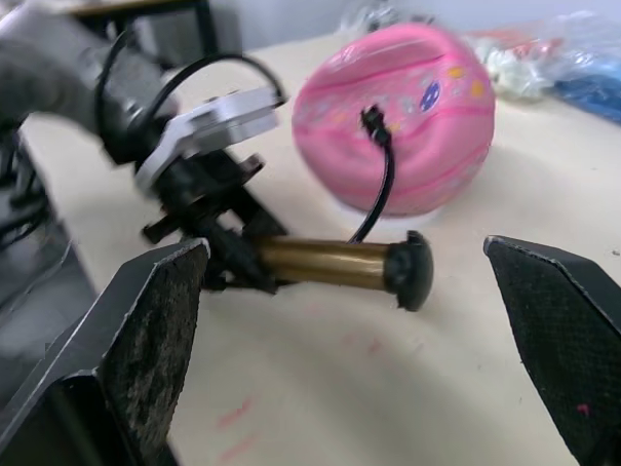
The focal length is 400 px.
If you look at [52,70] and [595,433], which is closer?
[595,433]

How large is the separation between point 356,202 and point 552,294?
11.51 inches

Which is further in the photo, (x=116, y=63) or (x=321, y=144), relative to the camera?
(x=321, y=144)

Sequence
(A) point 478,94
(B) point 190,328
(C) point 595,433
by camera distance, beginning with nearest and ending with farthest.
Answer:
(C) point 595,433 < (B) point 190,328 < (A) point 478,94

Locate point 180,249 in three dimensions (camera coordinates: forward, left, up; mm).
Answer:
(85, 28, -4)

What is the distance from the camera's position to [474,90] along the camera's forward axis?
11.89 inches

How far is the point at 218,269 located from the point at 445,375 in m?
0.163

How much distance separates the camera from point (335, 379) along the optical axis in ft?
0.841

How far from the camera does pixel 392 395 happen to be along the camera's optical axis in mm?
246

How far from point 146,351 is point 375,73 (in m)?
0.345

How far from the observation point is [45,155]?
517 mm

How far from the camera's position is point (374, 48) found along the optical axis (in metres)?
0.353

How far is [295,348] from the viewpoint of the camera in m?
0.274

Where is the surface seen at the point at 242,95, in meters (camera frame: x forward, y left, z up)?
(0.233, 0.040, 0.080)

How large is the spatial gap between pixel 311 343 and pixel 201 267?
0.628 feet

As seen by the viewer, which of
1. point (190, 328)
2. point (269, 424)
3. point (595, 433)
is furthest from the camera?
point (269, 424)

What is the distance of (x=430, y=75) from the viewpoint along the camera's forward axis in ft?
1.072

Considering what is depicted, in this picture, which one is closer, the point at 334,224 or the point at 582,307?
the point at 582,307

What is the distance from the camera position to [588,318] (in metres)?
0.066

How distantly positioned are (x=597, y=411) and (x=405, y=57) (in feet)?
1.091

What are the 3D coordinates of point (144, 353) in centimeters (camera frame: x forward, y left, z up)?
(6.6, 2.7, -2.0)

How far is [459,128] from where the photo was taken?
0.304m

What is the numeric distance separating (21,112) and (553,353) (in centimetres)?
33.9
